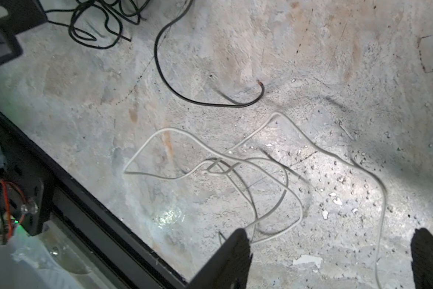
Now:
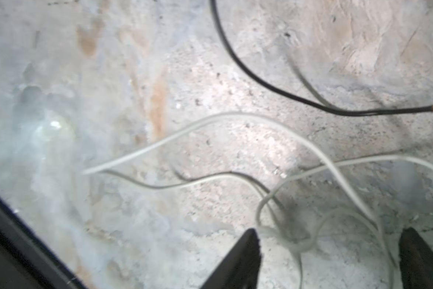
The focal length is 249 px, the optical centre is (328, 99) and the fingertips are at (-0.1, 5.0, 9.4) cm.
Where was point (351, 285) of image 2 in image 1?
[282, 208]
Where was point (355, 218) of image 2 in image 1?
[270, 164]
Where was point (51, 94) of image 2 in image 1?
[124, 149]
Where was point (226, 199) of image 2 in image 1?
[208, 176]
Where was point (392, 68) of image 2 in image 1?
[260, 72]
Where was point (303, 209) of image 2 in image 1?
[244, 168]
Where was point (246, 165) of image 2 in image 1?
[212, 153]
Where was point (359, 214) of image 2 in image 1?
[271, 161]
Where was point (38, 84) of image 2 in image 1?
[119, 146]
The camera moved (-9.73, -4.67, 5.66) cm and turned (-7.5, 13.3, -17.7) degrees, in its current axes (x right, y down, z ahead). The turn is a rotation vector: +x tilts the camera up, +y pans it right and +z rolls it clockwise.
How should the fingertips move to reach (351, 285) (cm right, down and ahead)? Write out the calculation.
Same point in image 1: (282, 208)
Lens distortion: small
Without the rotation = (282, 208) rotated by (7.5, -13.3, 17.7) degrees = (194, 150)
Parallax in x = 194 - 351 = -157 px
Pixels from centre = 194 - 328 = -134 px
Depth = (focal length * move right - pixels from centre * move ahead) / parallax = (249 * (-9.73) - (-134) * 5.66) / (-157) = (-2422.77 - (-758.44)) / (-157) = -1664.33 / (-157) = 10.6 cm
Right of the camera ≈ 1.0 cm
Down from the camera ≈ 7.4 cm
Offset = (right, down, depth) - fingertips = (1.0, 7.4, 10.6) - (-0.1, 5.0, 9.4) = (1.1, 2.4, 1.2) cm
Between the fingers? no
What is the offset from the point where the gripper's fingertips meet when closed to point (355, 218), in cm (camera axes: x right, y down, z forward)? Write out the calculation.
Same point in image 1: (270, 164)
Lens distortion: small
Without the rotation = (270, 164) rotated by (7.5, -13.3, 17.7) degrees = (193, 104)
Parallax in x = 193 - 355 = -162 px
Pixels from centre = 193 - 328 = -135 px
Depth = (focal length * move right - pixels from centre * move ahead) / parallax = (249 * (-9.73) - (-135) * 5.66) / (-162) = (-2422.77 - (-764.1)) / (-162) = -1658.67 / (-162) = 10.2 cm
Right of the camera ≈ 1.1 cm
Down from the camera ≈ 4.6 cm
Offset = (right, down, depth) - fingertips = (1.1, 4.6, 10.2) - (-0.1, 5.0, 9.4) = (1.2, -0.4, 0.8) cm
Between the fingers? maybe
